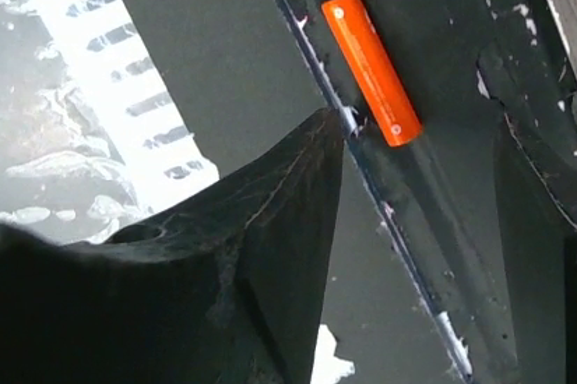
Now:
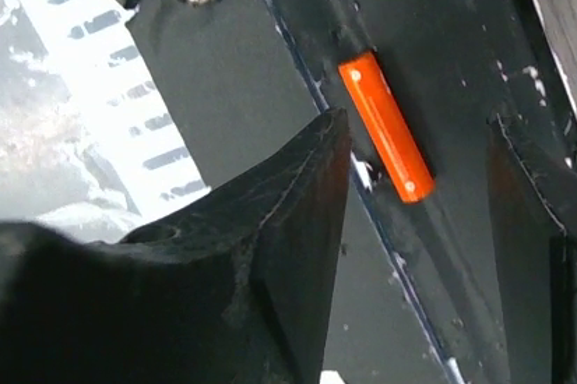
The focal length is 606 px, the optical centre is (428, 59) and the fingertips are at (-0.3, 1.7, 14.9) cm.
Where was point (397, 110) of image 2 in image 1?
[383, 50]
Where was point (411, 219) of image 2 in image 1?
[399, 167]
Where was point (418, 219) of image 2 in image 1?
[406, 167]
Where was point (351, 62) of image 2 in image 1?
out of view
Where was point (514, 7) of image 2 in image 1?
out of view
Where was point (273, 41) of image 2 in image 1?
out of view
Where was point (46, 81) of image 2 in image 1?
[26, 24]
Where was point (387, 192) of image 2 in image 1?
[373, 137]
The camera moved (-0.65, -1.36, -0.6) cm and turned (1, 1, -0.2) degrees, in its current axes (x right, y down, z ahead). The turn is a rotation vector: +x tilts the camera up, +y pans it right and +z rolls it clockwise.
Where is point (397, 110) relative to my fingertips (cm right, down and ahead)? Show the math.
Same point in image 1: (383, 50)
Lens distortion: small
Without the rotation = (383, 50) rotated by (-1, -1, 0.2) degrees = (372, 60)
Disparity in y = 60 - 110 = -50 px
Pixels from centre = 60 - 59 = 1 px
Depth = (focal length * move down - pixels from centre * move ahead) / disparity = (606 * (-1.36) - 1 * (-0.6)) / (-50) = (-824.16 - (-0.6)) / (-50) = -823.56 / (-50) = 16.5 cm
Right of the camera = (x - centre x) * depth / focal length = (397 - 428) * 16.5 / 606 = -0.8 cm
Down from the camera = (y - centre y) * depth / focal length = (110 - 59) * 16.5 / 606 = 1.4 cm
From the fingertips = (right, down, depth) - fingertips = (-0.8, 1.4, 16.5) - (-0.3, 1.7, 14.9) = (-0.5, -0.3, 1.6) cm
If I closed now, would that point be between the fingertips? maybe
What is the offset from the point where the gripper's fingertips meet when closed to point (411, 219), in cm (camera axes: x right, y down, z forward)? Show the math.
Same point in image 1: (399, 167)
Lens distortion: small
Without the rotation = (399, 167) rotated by (-1, -1, 0.2) degrees = (388, 178)
Disparity in y = 178 - 219 = -41 px
Pixels from centre = 178 - 59 = 119 px
Depth = (focal length * move down - pixels from centre * move ahead) / disparity = (606 * (-1.36) - 119 * (-0.6)) / (-41) = (-824.16 - (-71.4)) / (-41) = -752.76 / (-41) = 18.4 cm
Right of the camera = (x - centre x) * depth / focal length = (411 - 428) * 18.4 / 606 = -0.5 cm
Down from the camera = (y - centre y) * depth / focal length = (219 - 59) * 18.4 / 606 = 4.9 cm
From the fingertips = (right, down, depth) - fingertips = (-0.5, 4.9, 18.4) - (-0.3, 1.7, 14.9) = (-0.2, 3.2, 3.5) cm
If I closed now, would that point be between the fingertips? no
